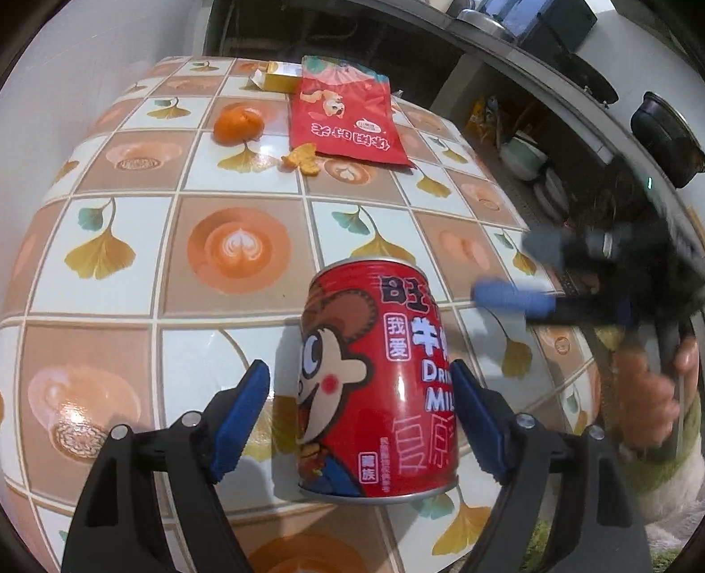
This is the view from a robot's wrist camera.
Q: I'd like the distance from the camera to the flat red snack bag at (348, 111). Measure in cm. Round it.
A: 29
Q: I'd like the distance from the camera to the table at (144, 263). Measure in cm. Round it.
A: 12
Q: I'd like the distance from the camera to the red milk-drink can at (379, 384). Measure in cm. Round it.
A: 8
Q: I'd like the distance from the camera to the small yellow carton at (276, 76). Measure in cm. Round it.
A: 27
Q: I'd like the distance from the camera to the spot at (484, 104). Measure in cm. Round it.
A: 81
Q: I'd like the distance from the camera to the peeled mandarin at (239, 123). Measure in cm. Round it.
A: 19
